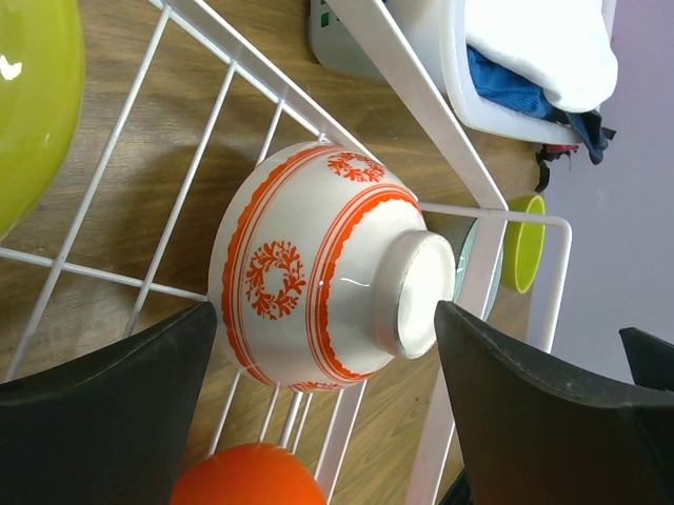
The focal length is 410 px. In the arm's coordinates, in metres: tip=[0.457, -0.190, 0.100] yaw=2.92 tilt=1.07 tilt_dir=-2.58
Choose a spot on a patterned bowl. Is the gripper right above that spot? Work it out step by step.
Patterned bowl: at (331, 276)
Going straight down, the gripper lands at: (322, 309)
Error right in the image ≈ -0.008 m (measured parallel to the ground, though from here the point appears right of the landing spot)
Error up in the image ≈ 0.016 m
Image right, in the arm's axes = (cos(yaw), sin(yaw)) = (cos(2.92), sin(2.92)) = (-0.976, 0.220)
Image up, in the arm's axes = (-sin(yaw), cos(yaw)) = (-0.220, -0.976)
Move = error right × image right + error up × image up = -0.008 × (-0.976, 0.220) + 0.016 × (-0.220, -0.976) = (0.004, -0.017) m
Target = tip + move = (0.457, -0.190) + (0.004, -0.017) = (0.461, -0.207) m
Length of the move = √(0.004² + (-0.017)²) = 0.017 m
Lined up (within 0.02 m)? 0.017 < 0.02, so yes
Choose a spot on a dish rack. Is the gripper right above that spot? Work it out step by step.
Dish rack: at (369, 21)
Going straight down, the gripper lands at: (322, 309)
Error right in the image ≈ -0.009 m (measured parallel to the ground, though from here the point appears right of the landing spot)
Error up in the image ≈ 0.088 m
Image right, in the arm's axes = (cos(yaw), sin(yaw)) = (cos(2.92), sin(2.92)) = (-0.976, 0.220)
Image up, in the arm's axes = (-sin(yaw), cos(yaw)) = (-0.220, -0.976)
Move = error right × image right + error up × image up = -0.009 × (-0.976, 0.220) + 0.088 × (-0.220, -0.976) = (-0.011, -0.088) m
Target = tip + move = (0.457, -0.190) + (-0.011, -0.088) = (0.446, -0.278) m
Length of the move = √((-0.011)² + (-0.088)²) = 0.089 m
Lined up (within 0.02 m)? 0.089 ≥ 0.02, so no
